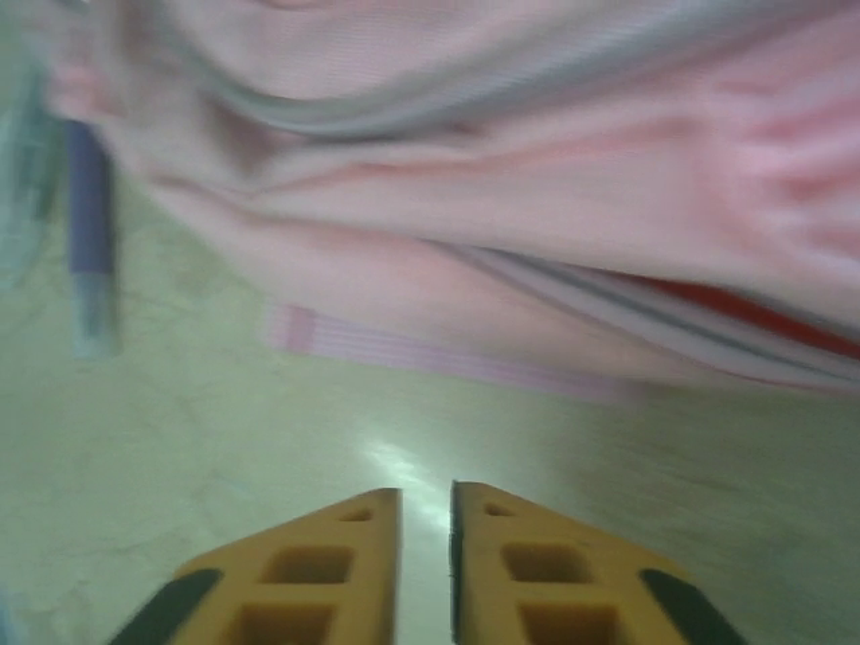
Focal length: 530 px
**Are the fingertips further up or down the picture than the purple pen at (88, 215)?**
In the picture, the fingertips appear further down.

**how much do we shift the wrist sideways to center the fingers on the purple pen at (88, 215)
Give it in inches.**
5.8 in to the left or so.

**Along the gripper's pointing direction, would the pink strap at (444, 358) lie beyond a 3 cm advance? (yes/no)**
yes

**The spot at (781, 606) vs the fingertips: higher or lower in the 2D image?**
In the 2D image, the spot at (781, 606) appears lower than the fingertips.

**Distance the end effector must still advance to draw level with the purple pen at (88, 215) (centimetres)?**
Around 15.0 cm forward.

